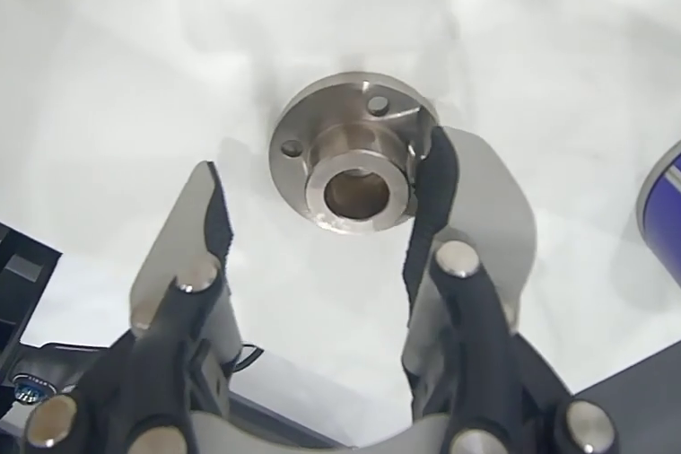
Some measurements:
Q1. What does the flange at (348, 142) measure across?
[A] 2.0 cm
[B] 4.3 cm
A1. [B]

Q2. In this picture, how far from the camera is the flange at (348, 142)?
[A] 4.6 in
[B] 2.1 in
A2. [A]

